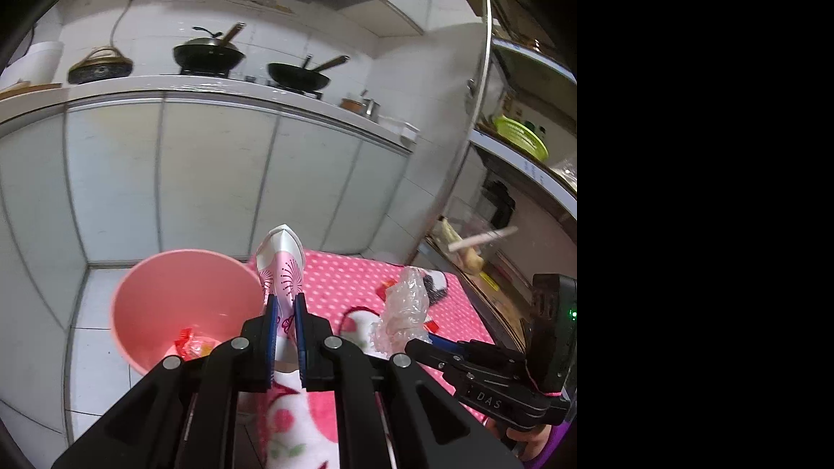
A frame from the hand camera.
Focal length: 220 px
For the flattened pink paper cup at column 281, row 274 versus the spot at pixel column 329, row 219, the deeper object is the spot at pixel column 329, row 219.
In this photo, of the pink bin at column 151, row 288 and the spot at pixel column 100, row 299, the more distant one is the spot at pixel column 100, row 299.
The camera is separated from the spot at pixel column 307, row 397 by 19.5 cm.
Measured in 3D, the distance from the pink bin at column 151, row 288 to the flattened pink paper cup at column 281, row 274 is 27.8 cm.
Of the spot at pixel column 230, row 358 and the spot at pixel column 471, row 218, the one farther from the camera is the spot at pixel column 471, row 218.
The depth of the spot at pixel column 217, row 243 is 91.2 cm.
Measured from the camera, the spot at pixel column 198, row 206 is 77.5 cm away.
